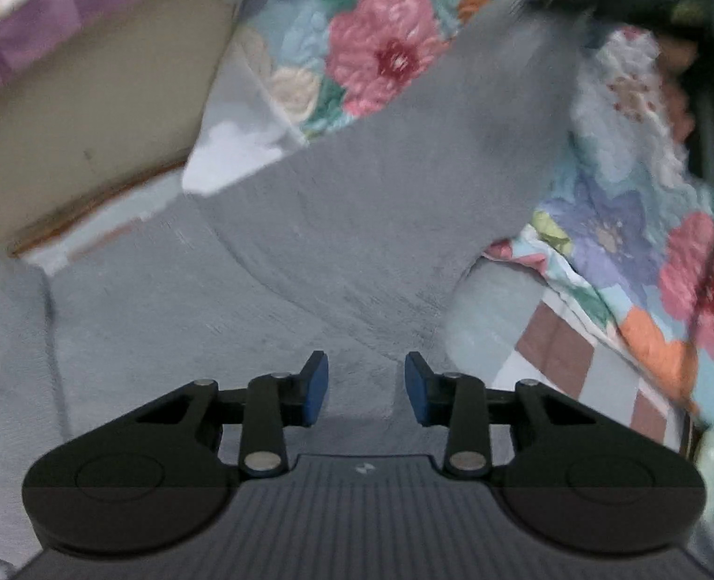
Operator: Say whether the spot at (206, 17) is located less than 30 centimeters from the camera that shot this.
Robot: yes
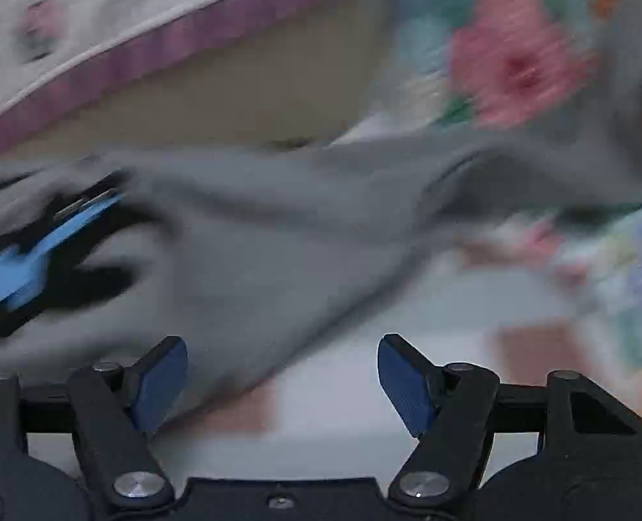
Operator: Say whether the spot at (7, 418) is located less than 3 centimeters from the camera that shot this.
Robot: no
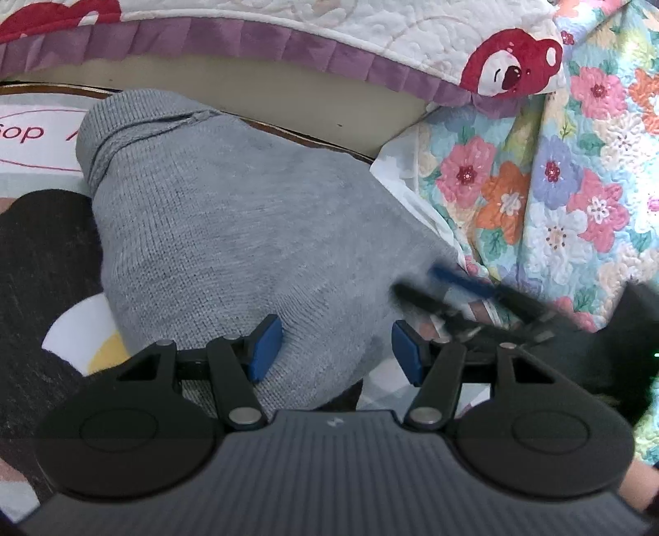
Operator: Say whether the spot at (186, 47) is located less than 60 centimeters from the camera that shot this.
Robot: yes
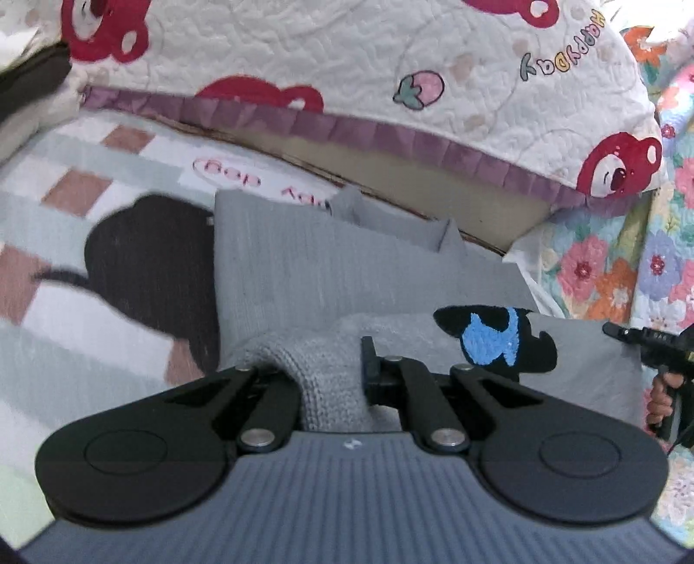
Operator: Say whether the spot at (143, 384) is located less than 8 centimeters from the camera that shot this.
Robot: no
